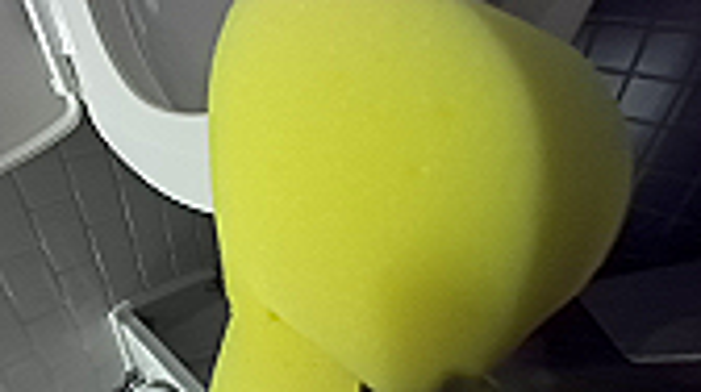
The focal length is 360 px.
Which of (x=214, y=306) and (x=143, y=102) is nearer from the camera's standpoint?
(x=143, y=102)

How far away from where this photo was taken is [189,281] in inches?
40.56

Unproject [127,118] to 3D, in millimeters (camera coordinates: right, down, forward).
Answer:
(-206, -78, 350)

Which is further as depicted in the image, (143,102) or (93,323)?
(93,323)

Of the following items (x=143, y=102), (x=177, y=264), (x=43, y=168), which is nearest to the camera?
(x=143, y=102)

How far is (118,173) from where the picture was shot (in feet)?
2.570

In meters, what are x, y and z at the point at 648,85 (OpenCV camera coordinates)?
(0.343, -0.127, 0.402)

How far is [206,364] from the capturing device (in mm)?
939

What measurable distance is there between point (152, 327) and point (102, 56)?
0.813m

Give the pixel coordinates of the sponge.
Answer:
[419, 198]

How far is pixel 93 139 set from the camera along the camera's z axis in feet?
2.369

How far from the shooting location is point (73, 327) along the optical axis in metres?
0.823

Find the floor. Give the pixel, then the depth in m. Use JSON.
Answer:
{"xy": [648, 64], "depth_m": 0.395}

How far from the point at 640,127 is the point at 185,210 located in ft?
3.031

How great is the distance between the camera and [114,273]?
85.7 centimetres

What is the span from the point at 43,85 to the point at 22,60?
2.8 cm

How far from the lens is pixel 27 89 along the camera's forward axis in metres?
0.382

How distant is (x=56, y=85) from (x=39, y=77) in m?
0.016

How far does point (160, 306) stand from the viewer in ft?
3.137
